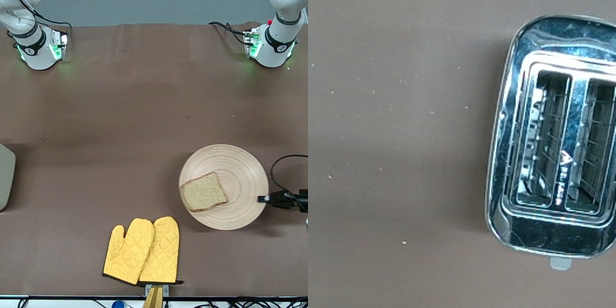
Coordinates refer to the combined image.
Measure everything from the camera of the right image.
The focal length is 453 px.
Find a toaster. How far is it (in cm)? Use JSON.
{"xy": [568, 151], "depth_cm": 45.6}
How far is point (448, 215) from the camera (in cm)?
65.3
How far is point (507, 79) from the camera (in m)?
0.443
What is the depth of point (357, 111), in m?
0.624
